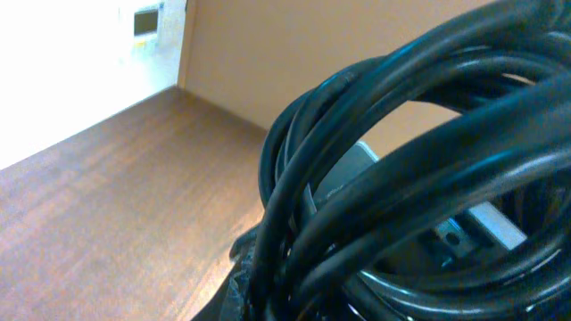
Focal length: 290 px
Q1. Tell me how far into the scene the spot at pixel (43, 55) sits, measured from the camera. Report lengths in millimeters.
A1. 490 millimeters

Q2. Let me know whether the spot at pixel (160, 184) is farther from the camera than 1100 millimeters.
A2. No

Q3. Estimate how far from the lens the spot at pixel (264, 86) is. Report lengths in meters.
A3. 0.841 meters

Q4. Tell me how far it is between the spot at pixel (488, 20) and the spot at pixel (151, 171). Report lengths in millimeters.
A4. 646 millimeters

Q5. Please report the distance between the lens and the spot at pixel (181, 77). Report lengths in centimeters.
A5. 90.6 centimeters

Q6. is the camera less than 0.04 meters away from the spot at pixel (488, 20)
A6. No

